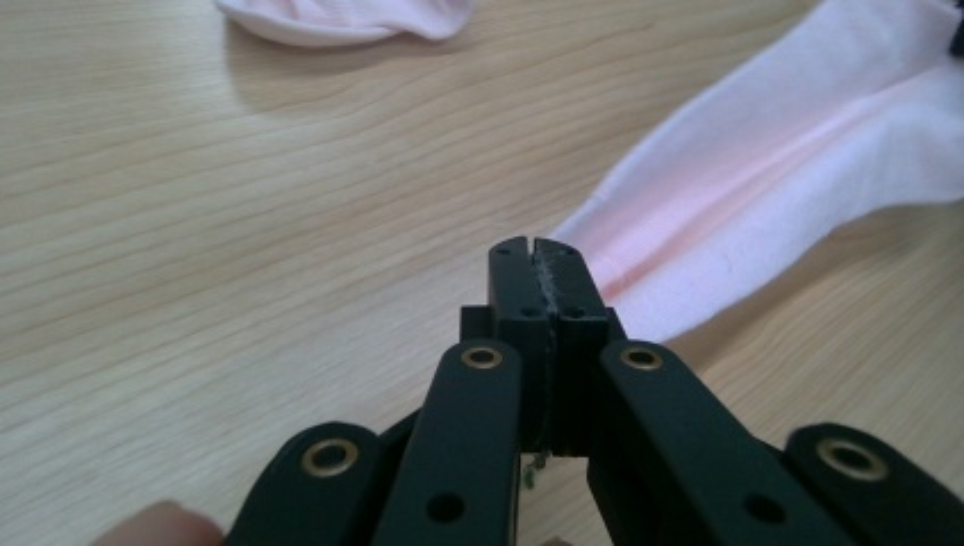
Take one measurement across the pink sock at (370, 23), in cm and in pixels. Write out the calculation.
Physical size ≈ 7.9 cm
Opposite edges: (239, 23), (464, 23)
Size in pixels = 464 − 239 = 225 px
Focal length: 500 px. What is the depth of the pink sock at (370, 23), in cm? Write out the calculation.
Depth = focal length × physical size ÷ size in pixels = 500 × 7.9 ÷ 225 = 17.6 cm
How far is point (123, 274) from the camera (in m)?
0.121
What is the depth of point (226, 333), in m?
0.120
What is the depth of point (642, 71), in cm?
21.8
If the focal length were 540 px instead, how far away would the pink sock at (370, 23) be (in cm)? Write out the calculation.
Depth = focal length × physical size ÷ size in pixels = 540 × 7.9 ÷ 225 = 19.0 cm
